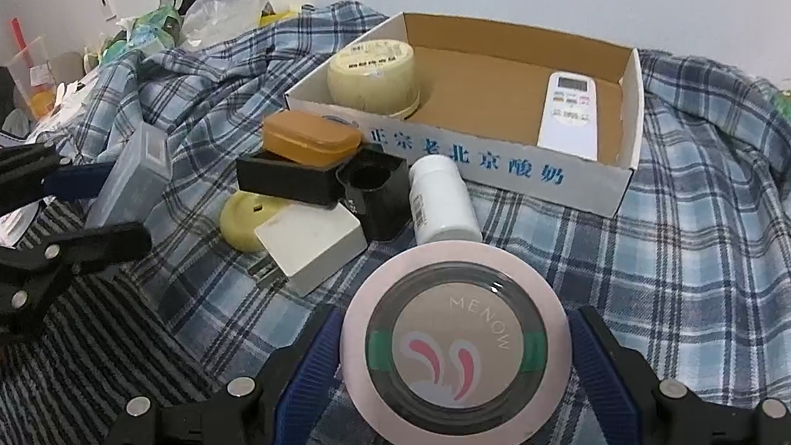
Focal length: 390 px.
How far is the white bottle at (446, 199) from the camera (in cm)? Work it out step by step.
Real span ≈ 3.1 cm
Opposite edges: (410, 205), (470, 196)
Span in the image = sqrt((470 - 410)^2 + (205 - 196)^2) = 61 px
Distance = focal length * real span / span in the image = 390 * 3.1 / 61 = 19.8 cm
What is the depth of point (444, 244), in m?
0.129
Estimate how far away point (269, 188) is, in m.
0.201
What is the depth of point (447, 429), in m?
0.097
